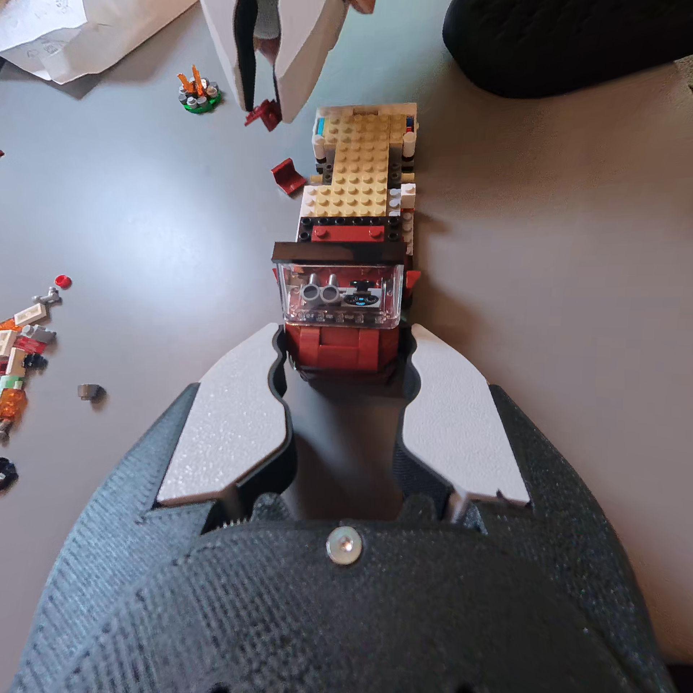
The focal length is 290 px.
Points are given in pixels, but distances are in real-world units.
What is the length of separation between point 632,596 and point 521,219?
0.179m

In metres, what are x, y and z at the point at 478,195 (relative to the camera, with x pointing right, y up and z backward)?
(0.082, 0.094, -0.180)

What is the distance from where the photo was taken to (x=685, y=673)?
10.0 centimetres

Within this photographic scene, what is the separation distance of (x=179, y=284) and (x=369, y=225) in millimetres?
125

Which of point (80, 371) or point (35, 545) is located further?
point (80, 371)

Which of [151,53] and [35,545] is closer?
[35,545]

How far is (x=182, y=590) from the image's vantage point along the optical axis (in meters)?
0.044

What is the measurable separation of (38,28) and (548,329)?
44.2cm

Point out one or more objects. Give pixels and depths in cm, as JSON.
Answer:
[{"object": "long brick vehicle", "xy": [360, 169], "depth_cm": 16.9}, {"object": "grey table", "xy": [150, 225], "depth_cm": 19.9}]

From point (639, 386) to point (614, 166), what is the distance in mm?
136

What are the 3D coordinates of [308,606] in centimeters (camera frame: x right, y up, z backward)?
(-0.6, -3.9, -4.3)

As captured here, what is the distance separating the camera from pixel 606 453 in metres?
0.128

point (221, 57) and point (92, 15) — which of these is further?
point (92, 15)

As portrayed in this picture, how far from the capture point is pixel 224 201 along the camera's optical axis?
199mm

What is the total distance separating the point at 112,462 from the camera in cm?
14.8

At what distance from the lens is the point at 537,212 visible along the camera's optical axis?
0.564ft

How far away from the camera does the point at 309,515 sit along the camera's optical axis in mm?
132

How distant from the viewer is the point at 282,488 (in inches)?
2.97
